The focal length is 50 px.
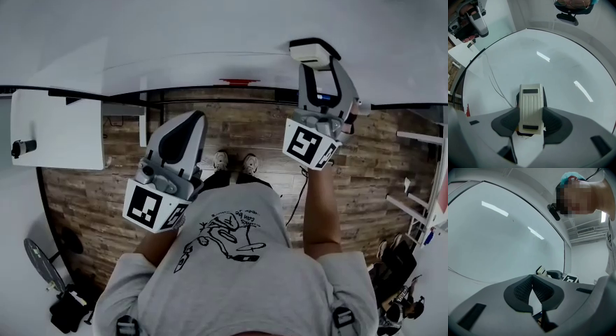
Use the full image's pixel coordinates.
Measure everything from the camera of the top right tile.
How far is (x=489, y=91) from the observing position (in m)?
0.15

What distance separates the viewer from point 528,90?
105 millimetres

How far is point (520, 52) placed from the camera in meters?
0.21

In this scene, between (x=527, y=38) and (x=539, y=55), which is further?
(x=527, y=38)

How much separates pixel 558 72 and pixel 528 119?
0.510ft

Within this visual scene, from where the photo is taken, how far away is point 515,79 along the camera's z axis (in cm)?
15.2

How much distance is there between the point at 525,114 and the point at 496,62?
25.9cm

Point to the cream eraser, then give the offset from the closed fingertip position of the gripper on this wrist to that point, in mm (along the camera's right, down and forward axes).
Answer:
(530,105), offset (7, -8, -10)

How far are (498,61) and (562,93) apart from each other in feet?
0.97

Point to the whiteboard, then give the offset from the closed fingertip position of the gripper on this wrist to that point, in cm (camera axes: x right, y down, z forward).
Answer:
(565, 72), offset (12.3, -9.1, 3.9)

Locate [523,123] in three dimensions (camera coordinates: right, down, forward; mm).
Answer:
(-18, 80, 85)

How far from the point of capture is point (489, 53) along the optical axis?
0.27 metres

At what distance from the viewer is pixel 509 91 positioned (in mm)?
140

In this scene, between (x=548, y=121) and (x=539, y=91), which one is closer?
(x=548, y=121)

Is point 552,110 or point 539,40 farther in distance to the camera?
point 539,40

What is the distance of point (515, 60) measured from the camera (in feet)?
0.62

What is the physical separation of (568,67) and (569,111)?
0.14 m

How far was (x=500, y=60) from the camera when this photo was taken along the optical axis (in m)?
0.20

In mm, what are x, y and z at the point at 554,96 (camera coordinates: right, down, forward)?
(59, 33, 122)
